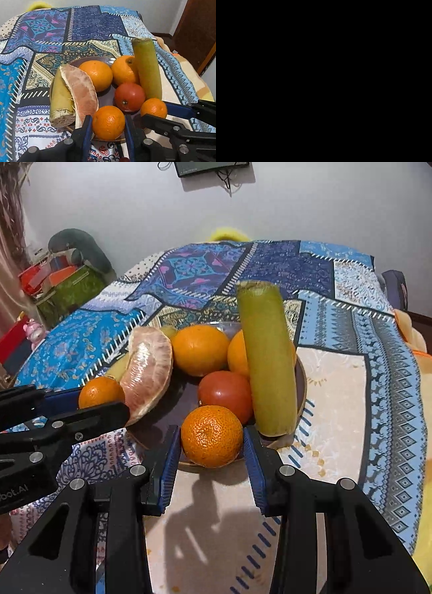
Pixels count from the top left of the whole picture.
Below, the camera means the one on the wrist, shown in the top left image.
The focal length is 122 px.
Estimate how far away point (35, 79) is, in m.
0.213
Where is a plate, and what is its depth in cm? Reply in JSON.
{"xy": [106, 98], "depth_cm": 21.6}
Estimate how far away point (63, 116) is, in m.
0.132
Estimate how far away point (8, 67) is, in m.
0.207
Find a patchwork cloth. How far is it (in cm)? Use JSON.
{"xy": [9, 83], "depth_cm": 17.8}
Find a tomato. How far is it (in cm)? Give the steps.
Location: (129, 96)
Opposite edges: (114, 96), (145, 99)
Size in pixels = √((145 - 114)² + (99 - 96)²) = 31 px
Real size ≈ 4.9 cm
Distance from the camera = focal length · real size / size in pixels = 122 · 4.9 / 31 = 19.3 cm
